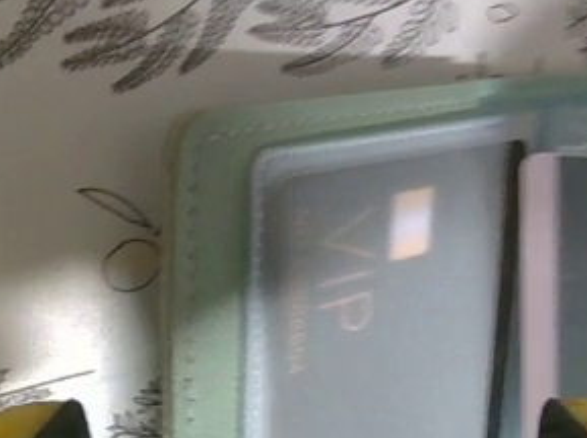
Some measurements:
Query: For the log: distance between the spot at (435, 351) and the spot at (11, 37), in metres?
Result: 0.083 metres
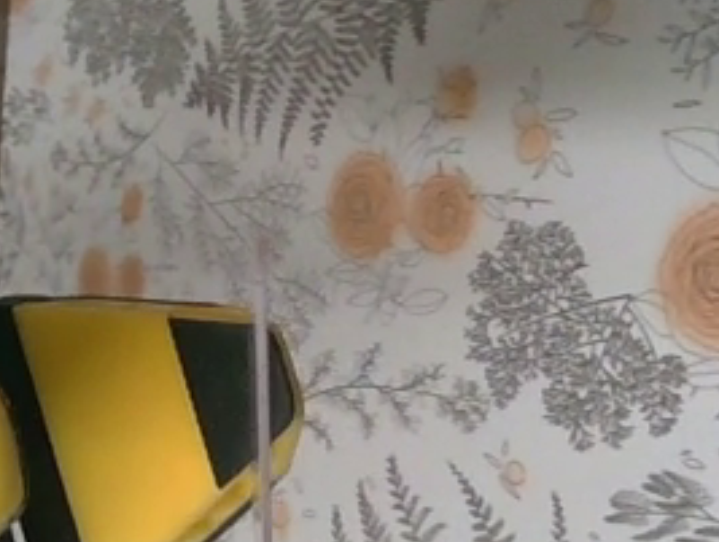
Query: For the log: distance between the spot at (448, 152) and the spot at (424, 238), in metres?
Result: 0.030 metres
